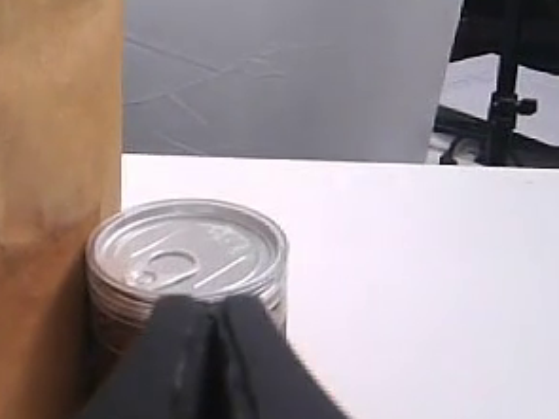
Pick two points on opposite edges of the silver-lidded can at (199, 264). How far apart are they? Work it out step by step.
Real span ≈ 7.2 cm
Endpoints: (87, 279), (287, 254)
Apparent span = sqrt((287 - 87)^2 + (279 - 254)^2) = 202 px
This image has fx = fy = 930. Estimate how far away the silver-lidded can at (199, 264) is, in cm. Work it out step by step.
Distance from the camera = focal length * real span / apparent span = 930 * 7.2 / 202 = 33.1 cm
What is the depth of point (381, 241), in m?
0.59
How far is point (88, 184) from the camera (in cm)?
35.3
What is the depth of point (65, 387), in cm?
34.7
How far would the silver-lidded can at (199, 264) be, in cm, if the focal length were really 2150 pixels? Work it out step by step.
Distance from the camera = focal length * real span / apparent span = 2150 * 7.2 / 202 = 76.6 cm
